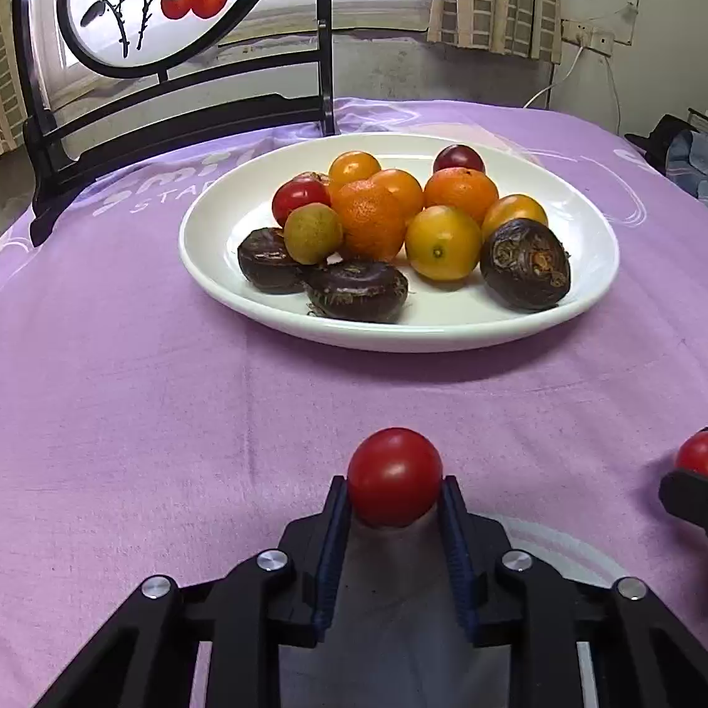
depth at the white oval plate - 14.0 centimeters
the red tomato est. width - 2.8 centimeters
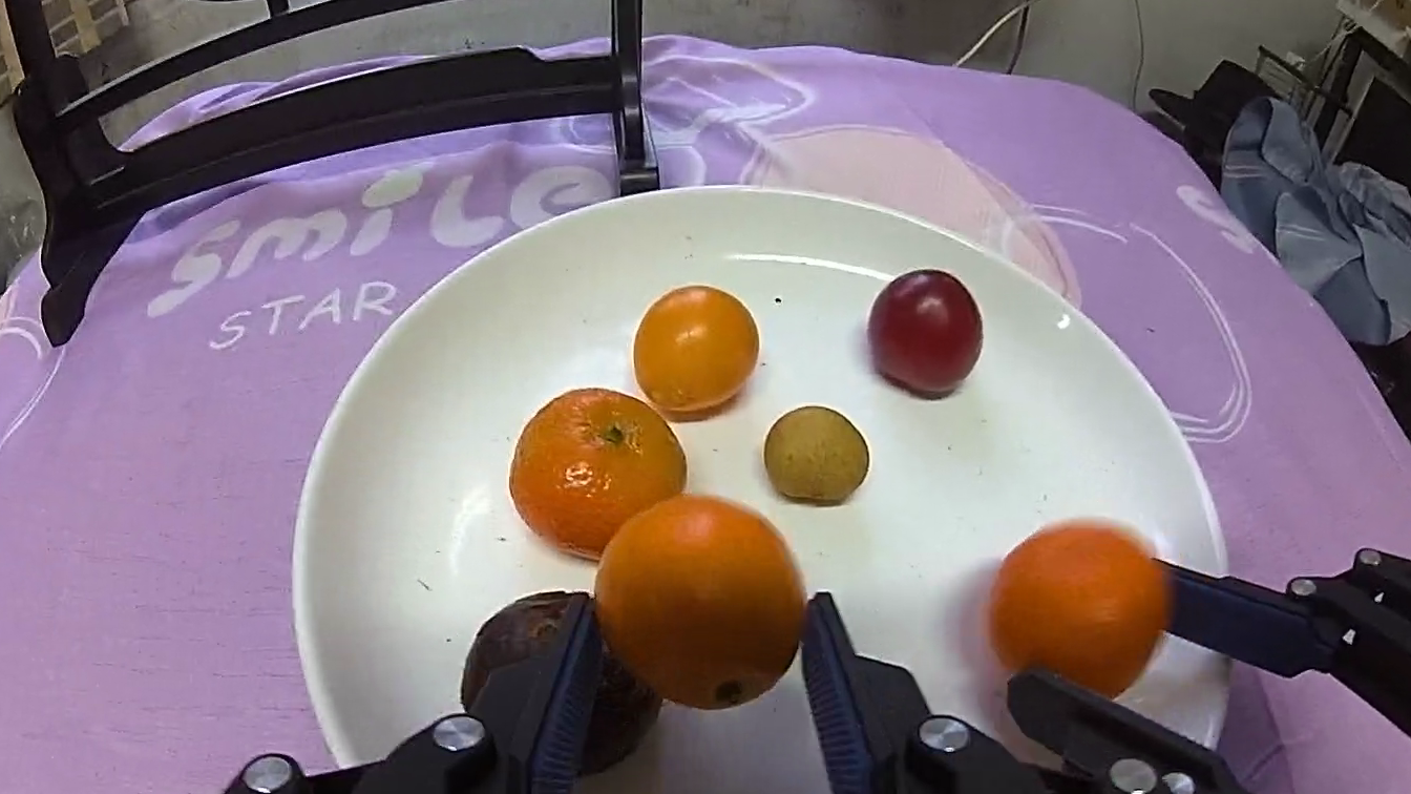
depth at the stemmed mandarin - 14.7 centimeters
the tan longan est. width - 2.9 centimeters
